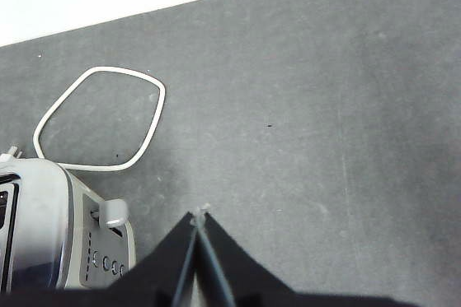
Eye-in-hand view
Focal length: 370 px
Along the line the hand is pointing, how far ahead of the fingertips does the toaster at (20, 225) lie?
About 154mm, forward only.
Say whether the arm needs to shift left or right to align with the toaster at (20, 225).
For the toaster at (20, 225), it's left.
